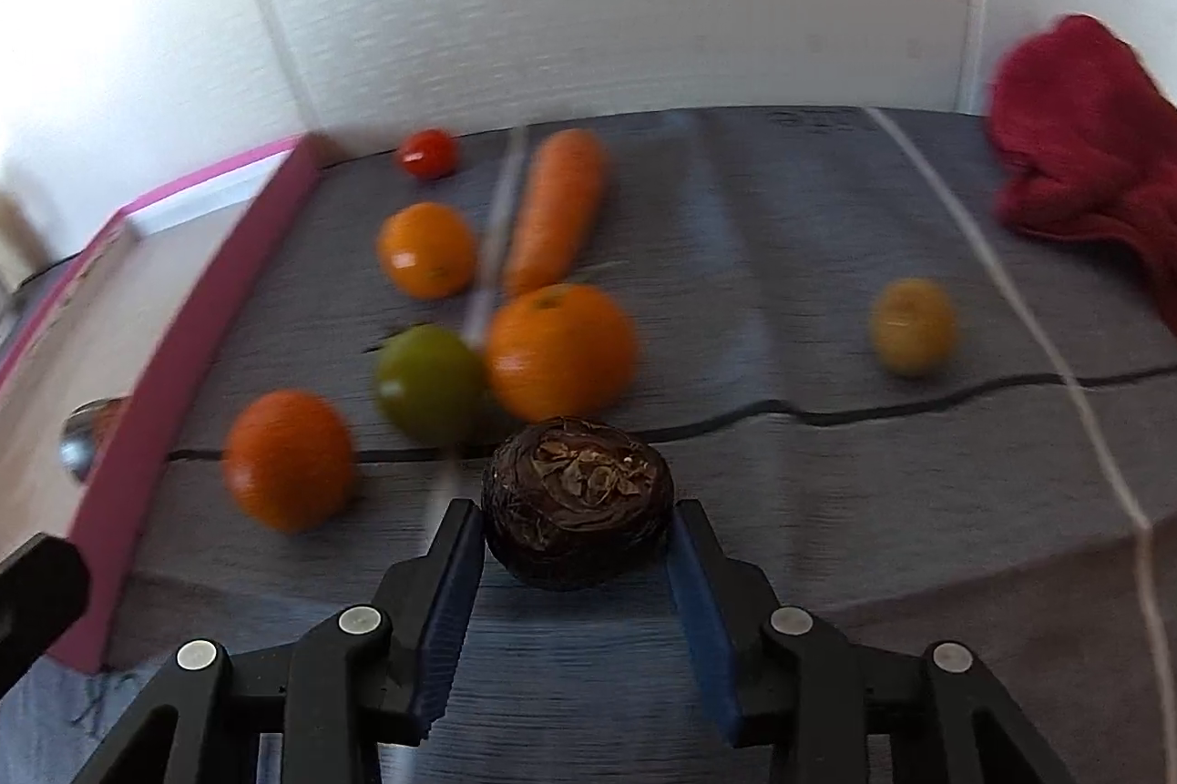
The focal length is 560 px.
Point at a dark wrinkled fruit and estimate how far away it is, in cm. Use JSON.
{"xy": [578, 504], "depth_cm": 11.2}
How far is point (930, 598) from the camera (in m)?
0.100
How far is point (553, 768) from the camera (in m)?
0.094
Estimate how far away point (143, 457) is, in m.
0.157
